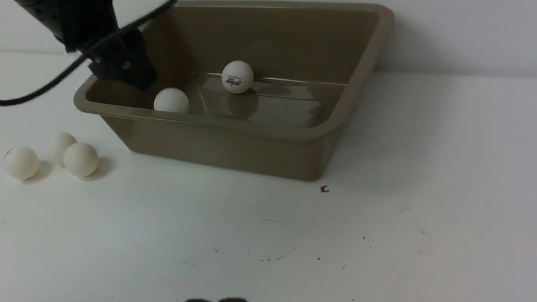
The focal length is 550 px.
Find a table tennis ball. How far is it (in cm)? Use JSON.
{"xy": [237, 72], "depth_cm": 67.5}
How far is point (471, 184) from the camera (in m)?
0.52
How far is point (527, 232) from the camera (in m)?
0.47
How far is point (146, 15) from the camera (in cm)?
71.4
